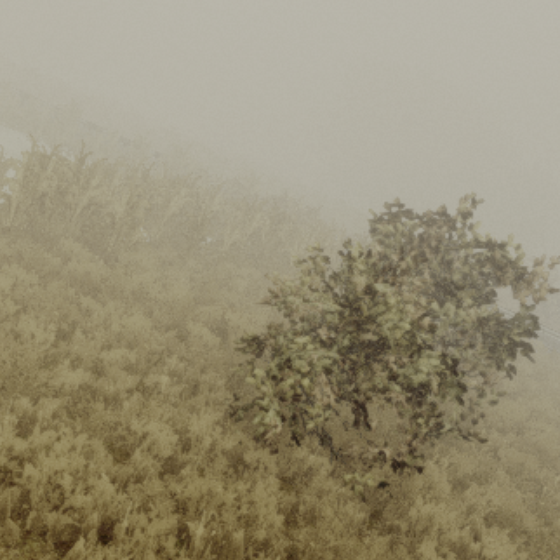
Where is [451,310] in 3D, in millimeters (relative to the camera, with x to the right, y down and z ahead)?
(2508, 419, 8345)

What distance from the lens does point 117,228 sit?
36.3 feet

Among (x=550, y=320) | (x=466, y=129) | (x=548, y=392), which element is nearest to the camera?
(x=548, y=392)

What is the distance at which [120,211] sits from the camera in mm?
11028

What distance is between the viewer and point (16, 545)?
4.33 metres

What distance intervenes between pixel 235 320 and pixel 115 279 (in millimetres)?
2113

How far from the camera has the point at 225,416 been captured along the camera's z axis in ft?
24.0

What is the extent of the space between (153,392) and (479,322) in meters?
4.73

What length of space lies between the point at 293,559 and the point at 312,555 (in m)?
0.33

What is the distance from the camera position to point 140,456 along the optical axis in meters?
5.46

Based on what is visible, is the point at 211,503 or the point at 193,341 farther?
the point at 193,341

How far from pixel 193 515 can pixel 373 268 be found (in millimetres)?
3591

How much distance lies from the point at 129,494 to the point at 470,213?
6.38 metres

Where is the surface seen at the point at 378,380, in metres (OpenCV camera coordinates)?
(1.10, 1.11, 6.46)

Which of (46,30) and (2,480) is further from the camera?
(46,30)

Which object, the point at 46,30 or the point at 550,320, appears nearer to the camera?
the point at 550,320

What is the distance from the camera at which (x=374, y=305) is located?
698 cm

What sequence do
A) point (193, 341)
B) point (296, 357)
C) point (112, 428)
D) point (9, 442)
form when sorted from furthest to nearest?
point (193, 341) → point (296, 357) → point (112, 428) → point (9, 442)

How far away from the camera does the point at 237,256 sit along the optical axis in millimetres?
13674
